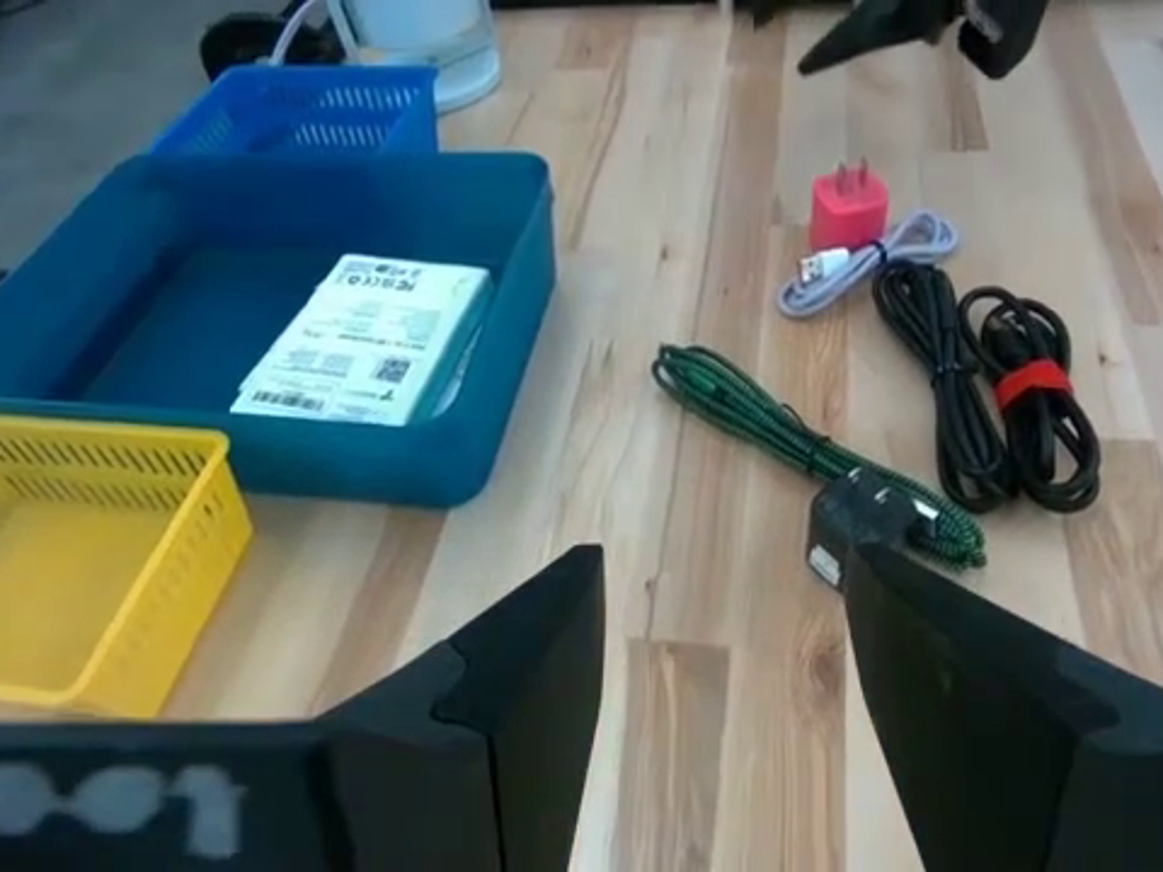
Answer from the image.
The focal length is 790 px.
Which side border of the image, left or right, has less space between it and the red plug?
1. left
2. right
2. right
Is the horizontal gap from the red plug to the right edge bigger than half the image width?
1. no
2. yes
1. no
